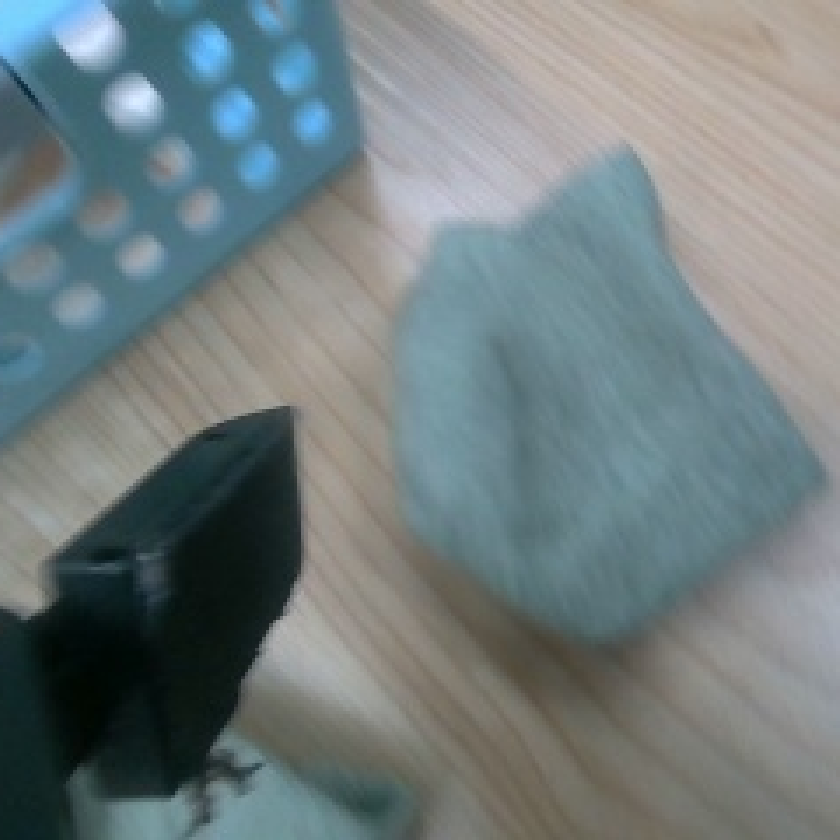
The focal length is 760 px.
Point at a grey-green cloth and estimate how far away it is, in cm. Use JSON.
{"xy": [607, 460], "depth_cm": 14.8}
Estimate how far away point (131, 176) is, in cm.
13.5
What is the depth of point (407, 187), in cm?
18.4
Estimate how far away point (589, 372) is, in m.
0.151
